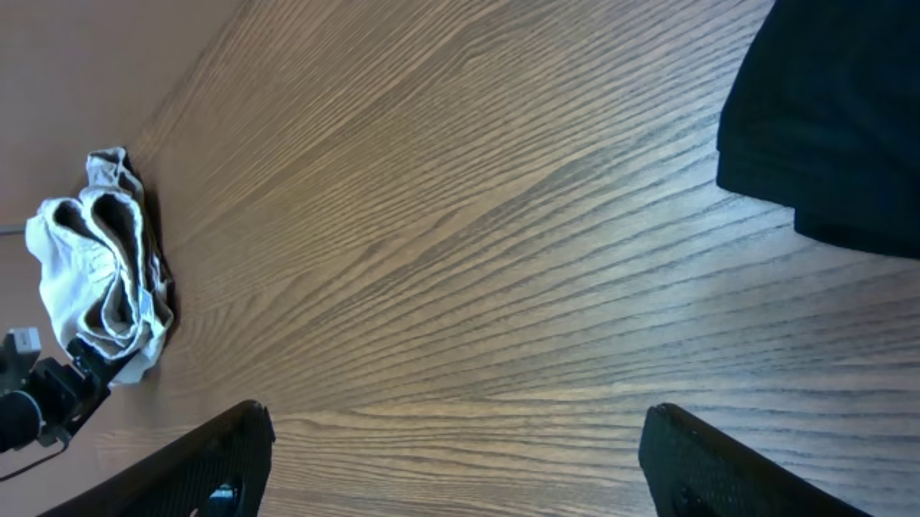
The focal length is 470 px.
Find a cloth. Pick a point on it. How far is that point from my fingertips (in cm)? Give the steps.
Where the fingertips would meet: at (454, 427), depth ≈ 9.5 cm
Cloth: at (91, 241), depth ≈ 57.4 cm
Ahead = object depth − fingertip depth = 57.4 − 9.5 = 47.9 cm
Right of the fingertips ≈ -45.2 cm
Down from the fingertips ≈ -5.3 cm
Straight-line distance = √(ahead² + right² + down²) = √(47.9² + (-45.2)² + (-5.3)²) = 66.1 cm
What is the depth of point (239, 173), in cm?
45.2
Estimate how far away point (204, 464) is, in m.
0.07
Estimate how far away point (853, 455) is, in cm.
18.8
